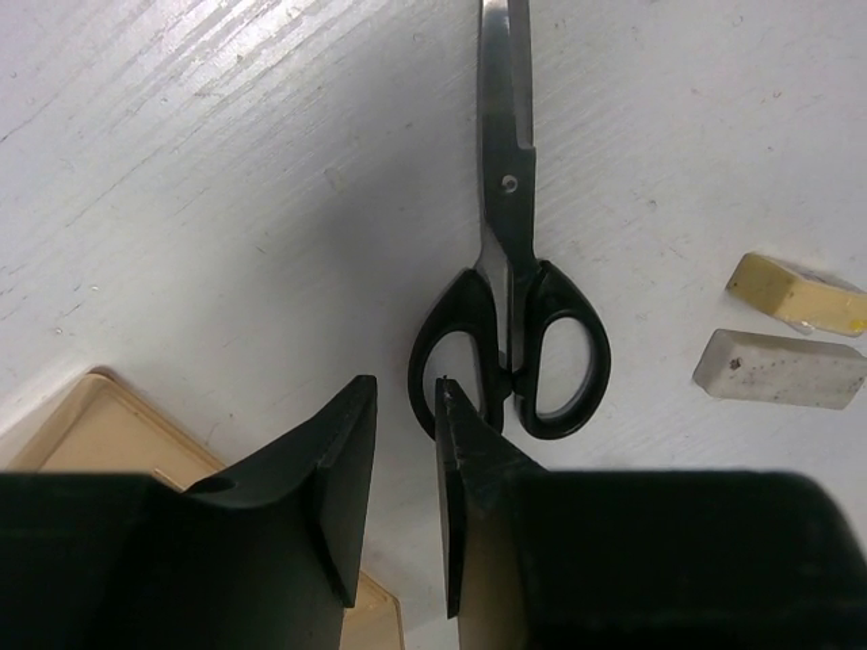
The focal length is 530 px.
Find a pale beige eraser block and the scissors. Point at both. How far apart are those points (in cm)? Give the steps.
Pale beige eraser block: at (741, 366), depth: about 16.9 cm
Scissors: at (543, 297), depth: about 15.6 cm
Gap in the image plane: about 7.0 cm
Depth gap = 16.9 - 15.6 = 1.3 cm
Straight-line distance = sqrt(gap in the image plane^2 + depth gap^2) = sqrt(7.0^2 + 1.3^2) = 7.1 cm
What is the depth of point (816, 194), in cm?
15.5
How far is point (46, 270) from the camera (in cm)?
14.1
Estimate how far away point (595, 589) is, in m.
0.030
